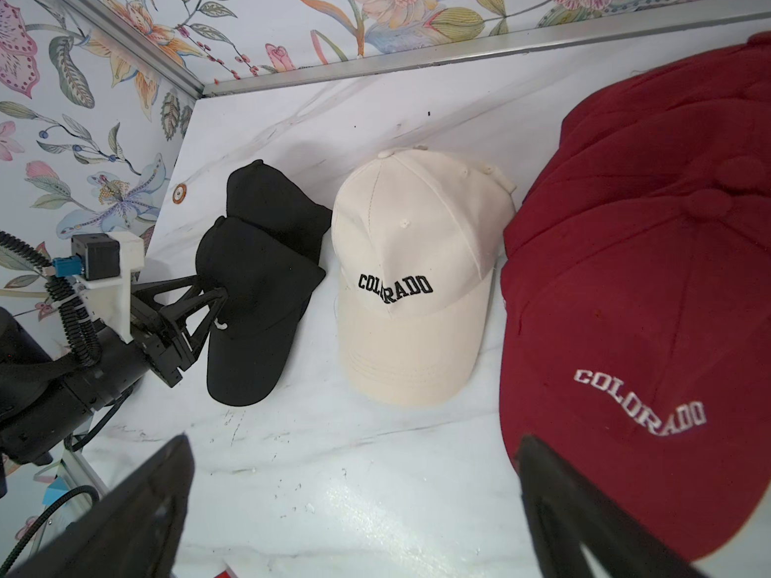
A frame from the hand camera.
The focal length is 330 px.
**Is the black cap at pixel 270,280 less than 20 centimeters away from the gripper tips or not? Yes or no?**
No.

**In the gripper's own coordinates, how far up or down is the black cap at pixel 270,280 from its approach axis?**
Down 10.9 centimeters.

